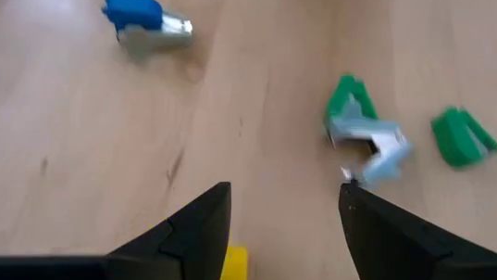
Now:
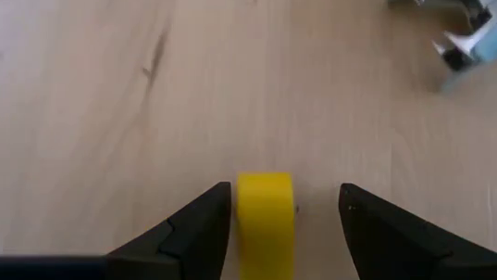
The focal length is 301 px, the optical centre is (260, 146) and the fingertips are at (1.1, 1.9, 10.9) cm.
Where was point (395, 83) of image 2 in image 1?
[325, 190]
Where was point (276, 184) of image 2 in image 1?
[238, 251]
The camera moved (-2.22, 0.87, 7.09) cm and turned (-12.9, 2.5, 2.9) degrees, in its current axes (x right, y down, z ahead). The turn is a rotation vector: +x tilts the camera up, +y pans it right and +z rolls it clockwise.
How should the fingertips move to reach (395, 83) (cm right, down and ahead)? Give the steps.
Same point in image 1: (325, 190)
Lens distortion: small
Without the rotation = (325, 190) rotated by (12.9, -2.5, -2.9) degrees = (311, 119)
Parallax in x = 311 − 395 = -84 px
Pixels from centre = 311 − 260 = 51 px
Depth = (focal length × move right − pixels from centre × move ahead) / parallax = (301 × (-2.22) − 51 × 7.09) / (-84) = (-668.22 − 361.59) / (-84) = -1029.81 / (-84) = 12.3 cm
Right of the camera = (x − centre x) × depth / focal length = (395 − 260) × 12.3 / 301 = 5.5 cm
Down from the camera = (y − centre y) × depth / focal length = (83 − 146) × 12.3 / 301 = -2.6 cm
From the fingertips = (right, down, depth) − fingertips = (5.5, -2.6, 12.3) − (1.1, 1.9, 10.9) = (4.4, -4.5, 1.4) cm
Between the fingers? no
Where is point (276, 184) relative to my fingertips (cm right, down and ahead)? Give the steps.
Same point in image 1: (238, 251)
Lens distortion: small
Without the rotation = (238, 251) rotated by (12.9, -2.5, -2.9) degrees = (230, 181)
Parallax in x = 230 − 276 = -46 px
Pixels from centre = 230 − 260 = -30 px
Depth = (focal length × move right − pixels from centre × move ahead) / parallax = (301 × (-2.22) − (-30) × 7.09) / (-46) = (-668.22 − (-212.7)) / (-46) = -455.52 / (-46) = 9.9 cm
Right of the camera = (x − centre x) × depth / focal length = (276 − 260) × 9.9 / 301 = 0.5 cm
Down from the camera = (y − centre y) × depth / focal length = (184 − 146) × 9.9 / 301 = 1.2 cm
From the fingertips = (right, down, depth) − fingertips = (0.5, 1.2, 9.9) − (1.1, 1.9, 10.9) = (-0.6, -0.7, -1.0) cm
Between the fingers? yes
